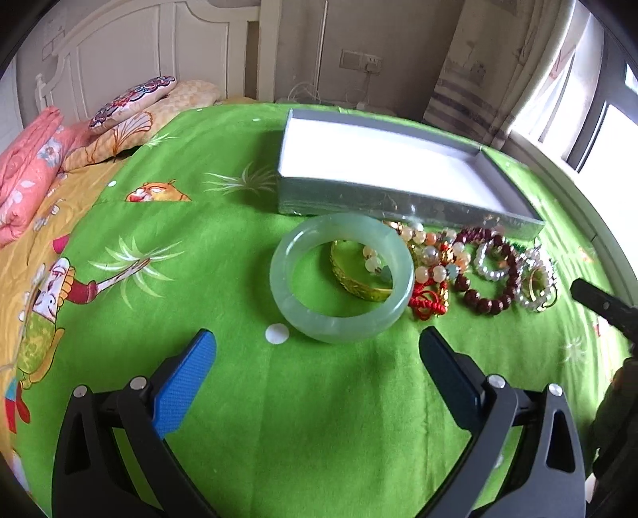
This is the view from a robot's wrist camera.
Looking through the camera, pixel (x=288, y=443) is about 90 millimetres away.
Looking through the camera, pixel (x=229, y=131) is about 267 millimetres away.
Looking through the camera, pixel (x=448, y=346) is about 87 millimetres away.
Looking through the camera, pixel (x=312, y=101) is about 806 millimetres away.
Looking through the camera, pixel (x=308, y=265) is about 153 millimetres away.
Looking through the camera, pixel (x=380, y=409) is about 103 millimetres away.
